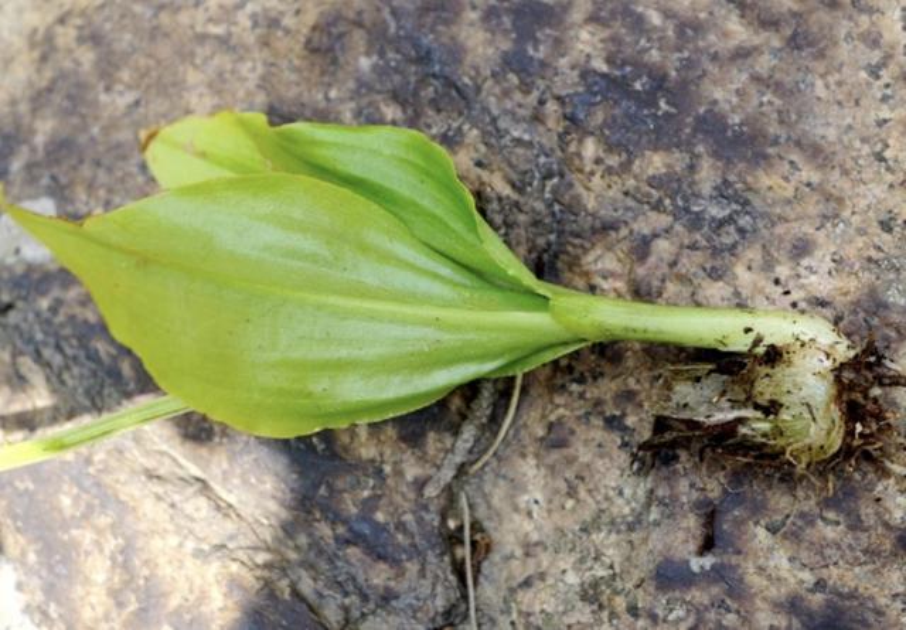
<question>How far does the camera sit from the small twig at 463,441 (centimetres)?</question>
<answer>37.1 centimetres</answer>
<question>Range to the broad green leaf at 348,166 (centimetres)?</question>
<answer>35.8 centimetres</answer>
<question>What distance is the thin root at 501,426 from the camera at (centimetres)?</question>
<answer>37.0 centimetres</answer>
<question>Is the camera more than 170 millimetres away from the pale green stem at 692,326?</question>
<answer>yes</answer>
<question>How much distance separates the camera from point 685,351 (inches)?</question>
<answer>14.0 inches</answer>
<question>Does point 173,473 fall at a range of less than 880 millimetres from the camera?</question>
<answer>yes</answer>
